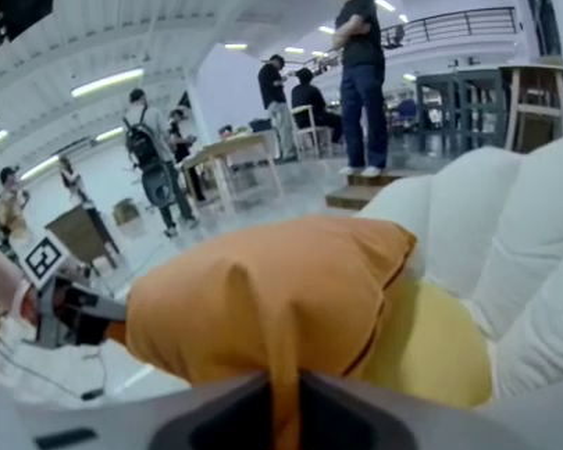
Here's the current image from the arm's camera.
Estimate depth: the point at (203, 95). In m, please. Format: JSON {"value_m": 4.02}
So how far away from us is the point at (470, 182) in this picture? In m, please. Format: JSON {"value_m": 0.37}
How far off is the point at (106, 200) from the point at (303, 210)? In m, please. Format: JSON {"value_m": 5.30}
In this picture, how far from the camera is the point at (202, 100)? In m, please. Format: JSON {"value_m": 4.04}
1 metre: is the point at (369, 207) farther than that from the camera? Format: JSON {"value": false}
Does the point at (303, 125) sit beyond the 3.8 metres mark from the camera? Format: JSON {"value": false}
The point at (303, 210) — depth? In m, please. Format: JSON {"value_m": 1.82}
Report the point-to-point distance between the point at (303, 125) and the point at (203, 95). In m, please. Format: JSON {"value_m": 2.68}
